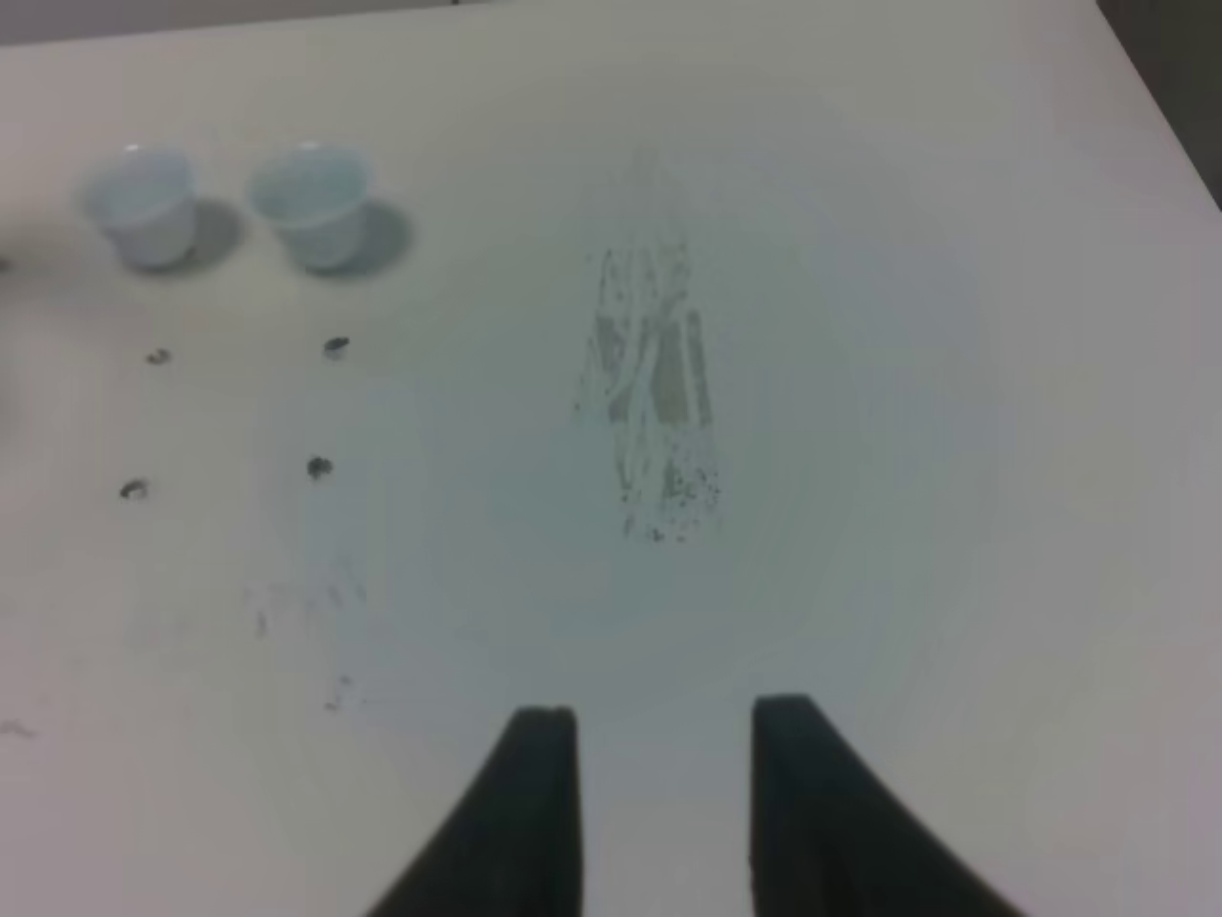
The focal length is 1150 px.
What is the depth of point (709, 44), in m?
0.637
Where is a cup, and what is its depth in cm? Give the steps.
Location: (308, 191)
Endpoints: (285, 155), (358, 248)
Size in pixels = sqrt((358 - 285)^2 + (248 - 155)^2) = 118 px
Actual size ≈ 5.2 cm
Distance from the camera = focal length * actual size / size in pixels = 1150 * 5.2 / 118 = 50.7 cm
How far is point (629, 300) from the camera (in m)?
0.510
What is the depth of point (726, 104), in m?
0.601
